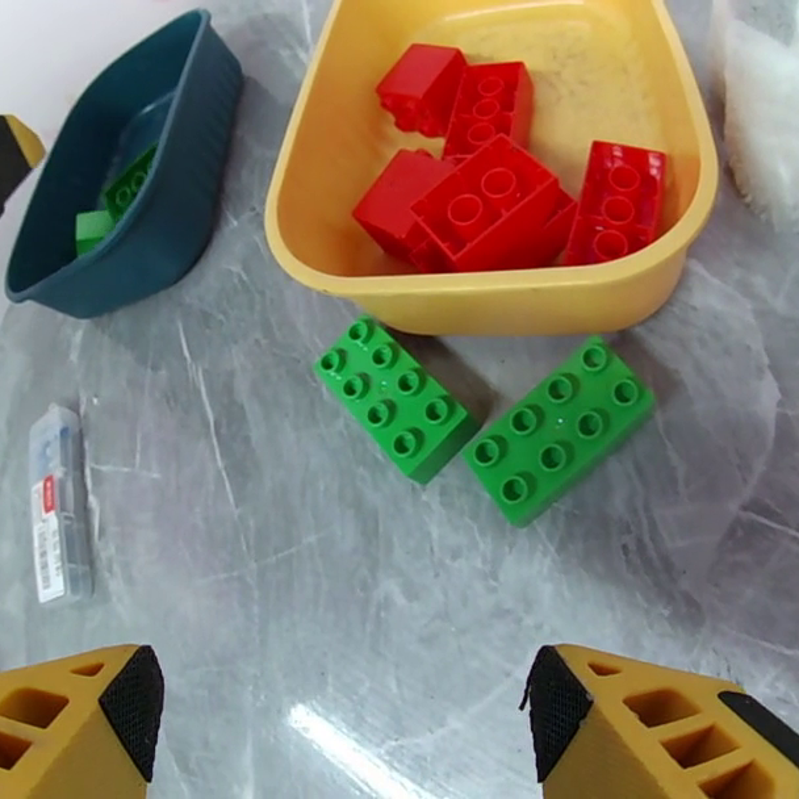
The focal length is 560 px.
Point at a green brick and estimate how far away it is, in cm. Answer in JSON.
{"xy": [379, 381], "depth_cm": 20.9}
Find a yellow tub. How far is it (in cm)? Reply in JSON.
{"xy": [609, 65], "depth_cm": 21.4}
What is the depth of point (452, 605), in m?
0.189
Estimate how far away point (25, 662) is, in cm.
30.2
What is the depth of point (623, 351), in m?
0.184
